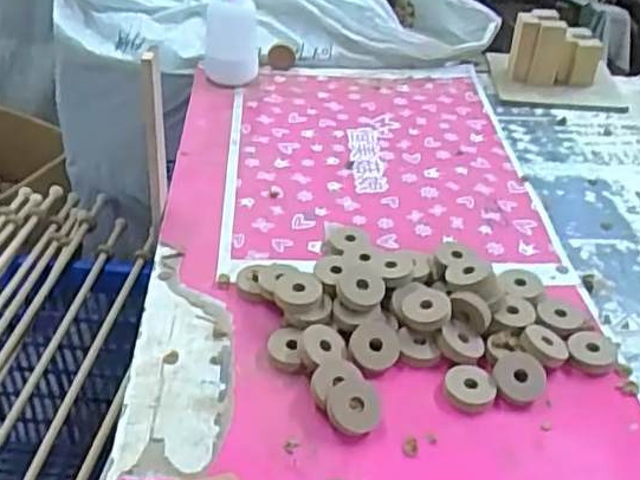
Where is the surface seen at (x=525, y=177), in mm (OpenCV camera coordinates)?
(205, -62, 699)

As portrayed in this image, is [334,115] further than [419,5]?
No

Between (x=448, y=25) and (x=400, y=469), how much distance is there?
0.64 meters

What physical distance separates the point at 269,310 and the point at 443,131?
0.34 metres

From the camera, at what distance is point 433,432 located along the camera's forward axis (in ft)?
1.48

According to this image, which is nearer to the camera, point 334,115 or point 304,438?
point 304,438

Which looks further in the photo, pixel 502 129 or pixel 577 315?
pixel 502 129

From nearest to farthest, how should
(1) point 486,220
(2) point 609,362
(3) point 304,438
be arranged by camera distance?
(3) point 304,438, (2) point 609,362, (1) point 486,220

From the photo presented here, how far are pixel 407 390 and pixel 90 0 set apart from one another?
0.69 meters

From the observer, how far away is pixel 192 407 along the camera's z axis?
0.46 m

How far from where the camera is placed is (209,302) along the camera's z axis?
1.762 ft

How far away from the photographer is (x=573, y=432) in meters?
0.46

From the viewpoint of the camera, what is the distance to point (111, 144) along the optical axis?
1019mm

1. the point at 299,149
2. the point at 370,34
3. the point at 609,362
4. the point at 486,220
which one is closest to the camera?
the point at 609,362

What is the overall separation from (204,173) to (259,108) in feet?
0.46

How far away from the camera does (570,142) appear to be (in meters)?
0.76

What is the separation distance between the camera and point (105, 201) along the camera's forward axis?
1.06 meters

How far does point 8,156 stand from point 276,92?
91.2 cm

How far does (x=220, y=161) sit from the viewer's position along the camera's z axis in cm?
70.8

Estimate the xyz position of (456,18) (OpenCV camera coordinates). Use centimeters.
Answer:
(17.1, -28.0, 88.8)

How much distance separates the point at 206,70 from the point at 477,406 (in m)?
0.55

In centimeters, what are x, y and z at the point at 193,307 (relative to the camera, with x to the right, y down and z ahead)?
(-9.5, 5.1, 53.3)

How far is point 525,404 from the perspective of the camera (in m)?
0.47
